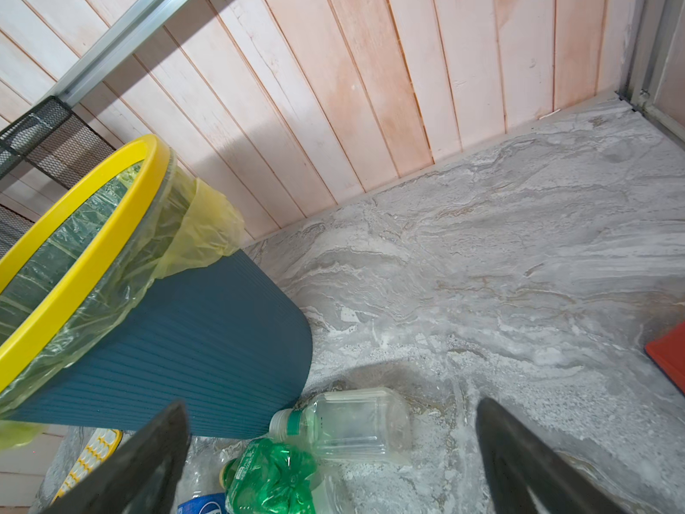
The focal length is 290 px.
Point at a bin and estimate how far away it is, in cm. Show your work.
Pixel: (211, 340)
Edges: (115, 152), (125, 429)
Apparent size = √((125 − 115)² + (429 − 152)²) = 277 px
Real size ≈ 27.3 cm
Depth = focal length × real size / apparent size = 290 × 27.3 / 277 = 28.6 cm
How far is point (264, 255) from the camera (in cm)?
60.8
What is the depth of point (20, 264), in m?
0.329
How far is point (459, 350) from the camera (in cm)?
32.7
